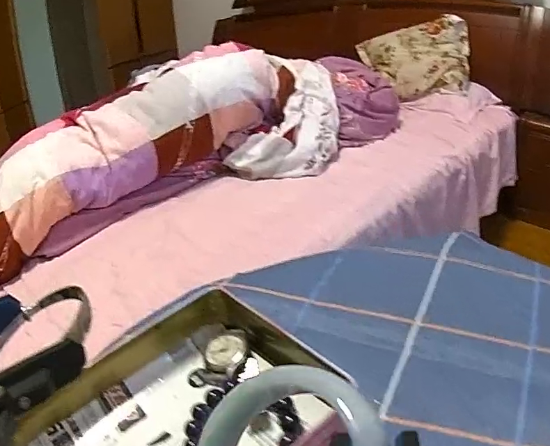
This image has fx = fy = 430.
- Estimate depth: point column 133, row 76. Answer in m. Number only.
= 1.592
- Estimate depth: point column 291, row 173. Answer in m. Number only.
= 1.024
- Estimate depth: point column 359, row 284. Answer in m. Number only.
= 0.357
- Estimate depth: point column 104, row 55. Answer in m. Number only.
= 2.638
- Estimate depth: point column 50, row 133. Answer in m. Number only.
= 0.968
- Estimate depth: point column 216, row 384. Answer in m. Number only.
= 0.286
